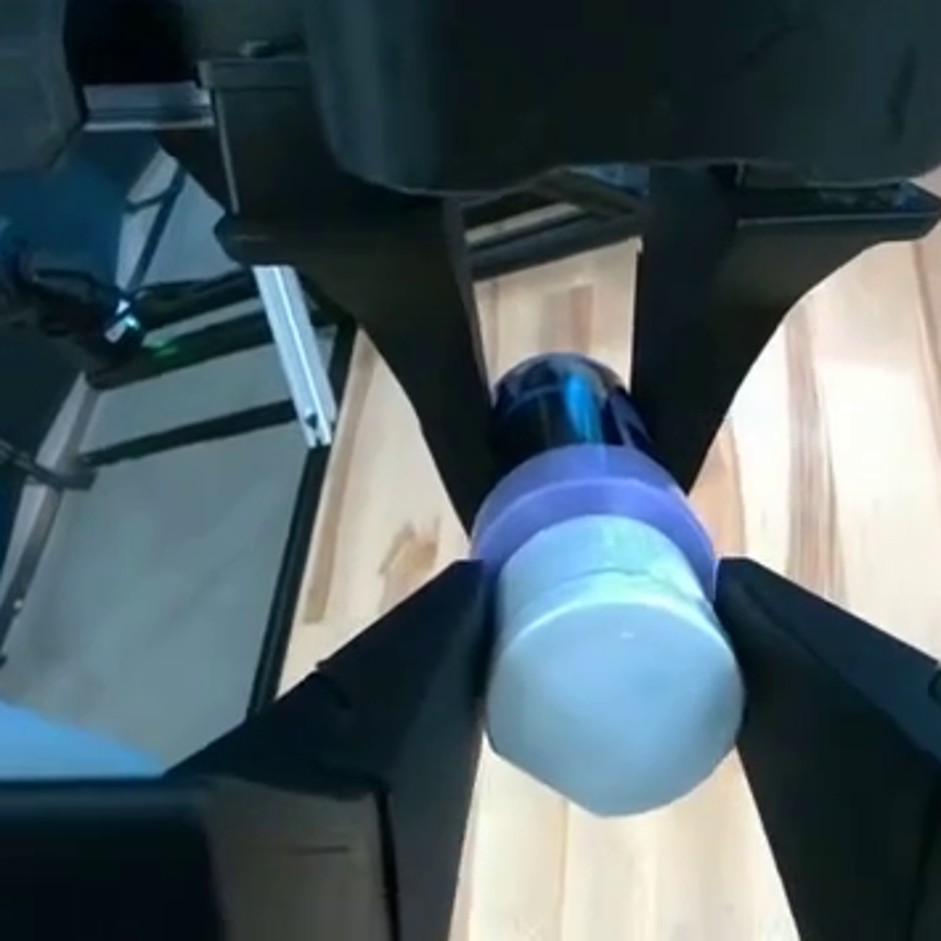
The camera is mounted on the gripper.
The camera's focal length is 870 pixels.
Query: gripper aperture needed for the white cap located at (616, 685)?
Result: 2.5 cm
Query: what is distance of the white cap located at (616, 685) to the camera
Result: 8.8 cm
